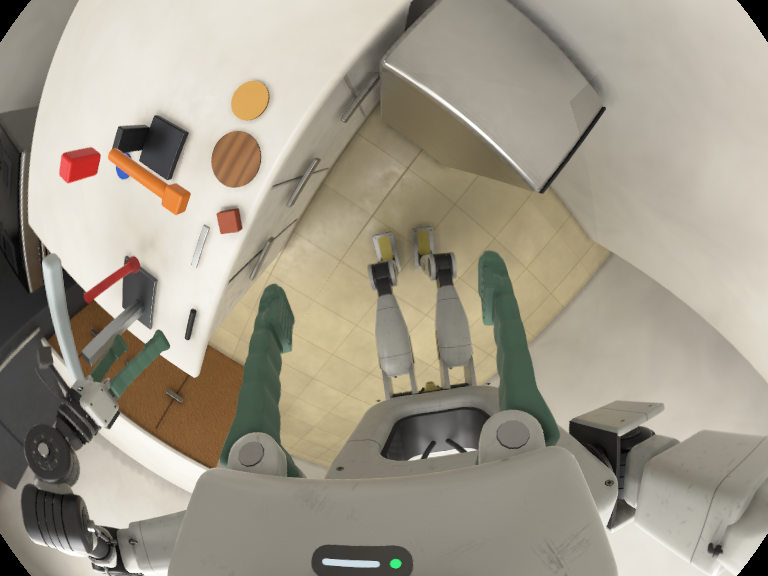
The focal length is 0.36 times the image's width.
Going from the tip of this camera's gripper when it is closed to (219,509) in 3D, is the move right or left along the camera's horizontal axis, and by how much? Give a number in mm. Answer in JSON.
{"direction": "left", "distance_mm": 37}

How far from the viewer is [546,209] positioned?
51.68 inches

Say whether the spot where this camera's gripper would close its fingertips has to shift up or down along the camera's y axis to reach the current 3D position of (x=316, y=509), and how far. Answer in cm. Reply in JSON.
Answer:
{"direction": "down", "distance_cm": 4.6}

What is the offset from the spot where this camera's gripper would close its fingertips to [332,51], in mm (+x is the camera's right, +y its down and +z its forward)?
(-78, -365, 132)

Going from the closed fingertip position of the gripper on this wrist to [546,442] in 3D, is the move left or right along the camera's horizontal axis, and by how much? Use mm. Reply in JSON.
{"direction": "right", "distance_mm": 48}

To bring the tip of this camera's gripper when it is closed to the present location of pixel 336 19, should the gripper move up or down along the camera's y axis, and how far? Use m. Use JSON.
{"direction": "up", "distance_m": 0.421}

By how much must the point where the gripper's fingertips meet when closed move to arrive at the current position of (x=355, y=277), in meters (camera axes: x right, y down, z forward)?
(-0.155, -0.058, 1.330)

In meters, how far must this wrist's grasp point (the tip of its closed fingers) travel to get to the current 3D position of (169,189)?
0.320

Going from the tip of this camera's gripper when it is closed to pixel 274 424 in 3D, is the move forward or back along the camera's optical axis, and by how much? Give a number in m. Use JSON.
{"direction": "back", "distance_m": 0.082}

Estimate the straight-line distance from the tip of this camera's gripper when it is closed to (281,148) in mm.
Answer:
346

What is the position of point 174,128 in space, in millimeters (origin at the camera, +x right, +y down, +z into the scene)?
(-375, -286, 331)

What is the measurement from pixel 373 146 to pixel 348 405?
182.7 cm

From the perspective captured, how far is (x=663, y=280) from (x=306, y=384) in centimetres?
229.4

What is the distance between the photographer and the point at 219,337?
1719mm

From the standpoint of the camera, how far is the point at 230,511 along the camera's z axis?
4.1 cm

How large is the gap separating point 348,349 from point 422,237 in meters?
0.871

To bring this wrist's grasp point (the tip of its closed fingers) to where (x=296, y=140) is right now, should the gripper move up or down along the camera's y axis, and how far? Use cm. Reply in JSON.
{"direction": "up", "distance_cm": 24.0}

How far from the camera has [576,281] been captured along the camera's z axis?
1526 mm

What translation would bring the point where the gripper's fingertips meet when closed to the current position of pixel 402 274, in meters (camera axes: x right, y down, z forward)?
(0.103, -0.074, 1.324)

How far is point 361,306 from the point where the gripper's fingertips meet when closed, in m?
1.428
